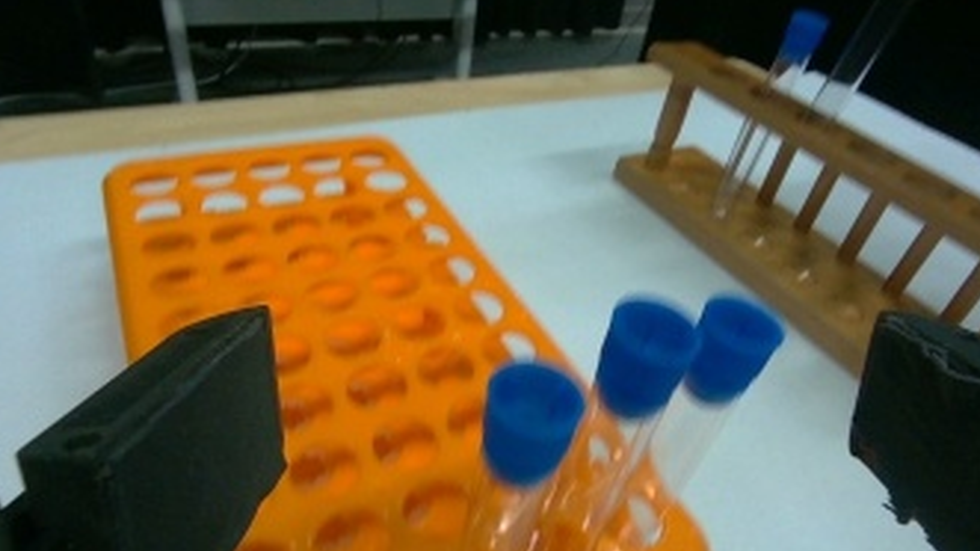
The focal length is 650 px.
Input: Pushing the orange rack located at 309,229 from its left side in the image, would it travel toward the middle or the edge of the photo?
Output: the middle
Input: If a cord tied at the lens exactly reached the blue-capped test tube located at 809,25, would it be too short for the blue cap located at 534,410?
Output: no
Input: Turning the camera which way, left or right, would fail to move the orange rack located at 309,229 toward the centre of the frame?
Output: right
